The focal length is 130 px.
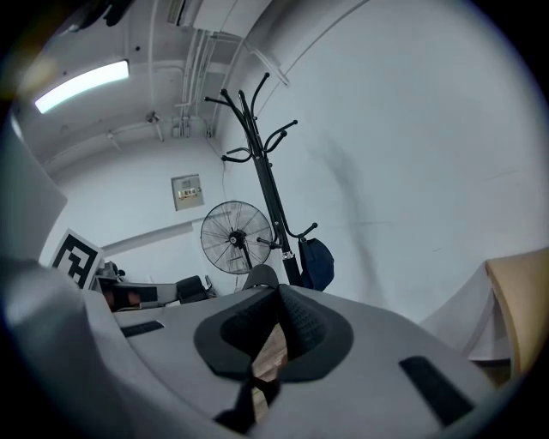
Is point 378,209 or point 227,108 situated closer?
point 378,209

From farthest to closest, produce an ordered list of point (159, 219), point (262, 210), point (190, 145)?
point (190, 145), point (159, 219), point (262, 210)

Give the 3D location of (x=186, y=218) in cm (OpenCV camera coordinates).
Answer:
(-162.4, -4.2, 209.6)

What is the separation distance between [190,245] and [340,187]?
2491 mm

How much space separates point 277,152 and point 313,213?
64.2 cm

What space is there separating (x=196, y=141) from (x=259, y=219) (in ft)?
8.138

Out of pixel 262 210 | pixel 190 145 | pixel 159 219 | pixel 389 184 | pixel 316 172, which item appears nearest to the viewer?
pixel 389 184

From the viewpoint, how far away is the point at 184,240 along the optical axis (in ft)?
6.799

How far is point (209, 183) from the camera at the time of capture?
2.374m

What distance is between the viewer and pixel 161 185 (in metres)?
1.919

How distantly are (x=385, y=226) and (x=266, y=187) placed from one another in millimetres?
602

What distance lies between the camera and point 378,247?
1.868ft

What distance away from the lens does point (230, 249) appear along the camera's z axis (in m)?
1.586

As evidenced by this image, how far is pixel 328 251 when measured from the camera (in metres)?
0.493

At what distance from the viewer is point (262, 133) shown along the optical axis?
121.2 cm

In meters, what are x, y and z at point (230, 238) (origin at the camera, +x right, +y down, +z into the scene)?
(-0.547, 0.221, 1.507)

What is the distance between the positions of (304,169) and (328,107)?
438 millimetres

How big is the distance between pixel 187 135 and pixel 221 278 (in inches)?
121.64

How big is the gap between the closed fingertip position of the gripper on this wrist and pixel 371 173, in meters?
0.704

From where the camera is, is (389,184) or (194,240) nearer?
(389,184)

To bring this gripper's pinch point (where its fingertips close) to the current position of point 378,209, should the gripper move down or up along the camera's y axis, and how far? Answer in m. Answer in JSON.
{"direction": "up", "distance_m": 0.107}

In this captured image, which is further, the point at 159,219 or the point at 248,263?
the point at 159,219

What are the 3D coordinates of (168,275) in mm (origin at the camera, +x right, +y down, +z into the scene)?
(-1925, 993, 1837)

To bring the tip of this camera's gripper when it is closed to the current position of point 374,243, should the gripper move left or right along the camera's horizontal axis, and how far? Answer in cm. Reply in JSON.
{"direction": "right", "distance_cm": 53.2}

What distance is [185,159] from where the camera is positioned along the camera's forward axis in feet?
7.146

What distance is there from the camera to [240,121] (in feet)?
1.514

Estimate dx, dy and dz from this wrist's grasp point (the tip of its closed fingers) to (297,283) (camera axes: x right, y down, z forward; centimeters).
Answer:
(9.1, 19.2, 36.6)
